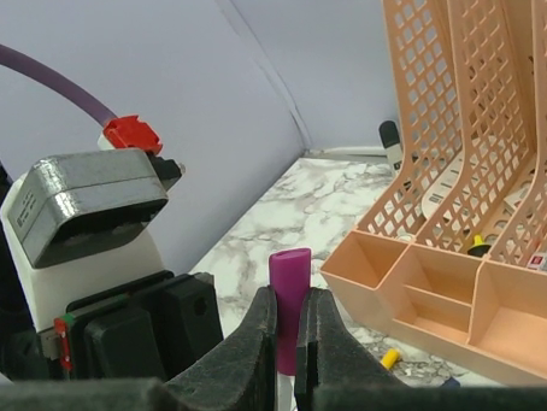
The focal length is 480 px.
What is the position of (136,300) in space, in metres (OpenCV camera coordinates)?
(-0.055, 0.039, 0.196)

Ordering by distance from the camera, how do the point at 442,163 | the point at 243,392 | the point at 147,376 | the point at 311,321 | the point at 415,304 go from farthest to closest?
1. the point at 442,163
2. the point at 415,304
3. the point at 147,376
4. the point at 311,321
5. the point at 243,392

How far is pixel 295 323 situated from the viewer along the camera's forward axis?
12.4 cm

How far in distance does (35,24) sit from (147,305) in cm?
61.9

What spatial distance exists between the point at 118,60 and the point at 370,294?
533mm

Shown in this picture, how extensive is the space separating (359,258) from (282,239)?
229 mm

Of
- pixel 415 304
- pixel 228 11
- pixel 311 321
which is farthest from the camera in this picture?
pixel 228 11

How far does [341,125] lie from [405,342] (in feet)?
1.55

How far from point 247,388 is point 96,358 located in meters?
0.12

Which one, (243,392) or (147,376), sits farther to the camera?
(147,376)

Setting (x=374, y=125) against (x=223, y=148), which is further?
(x=223, y=148)

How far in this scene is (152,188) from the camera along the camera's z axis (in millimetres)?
177

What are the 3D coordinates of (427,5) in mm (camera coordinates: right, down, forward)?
(176, -229, 543)

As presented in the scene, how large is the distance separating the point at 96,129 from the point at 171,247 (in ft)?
0.73

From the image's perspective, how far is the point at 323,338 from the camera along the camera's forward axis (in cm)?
9.8

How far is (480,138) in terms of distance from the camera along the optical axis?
1.646 ft

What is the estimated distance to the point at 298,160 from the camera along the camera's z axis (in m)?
0.93

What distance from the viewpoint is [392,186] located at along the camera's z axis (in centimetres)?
54.5

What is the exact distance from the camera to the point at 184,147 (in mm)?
820

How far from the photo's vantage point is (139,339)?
0.594ft

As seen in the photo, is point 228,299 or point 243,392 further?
point 228,299

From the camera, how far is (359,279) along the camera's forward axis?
53.2 centimetres

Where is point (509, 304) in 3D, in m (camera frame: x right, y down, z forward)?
(0.214, 0.089, 0.407)
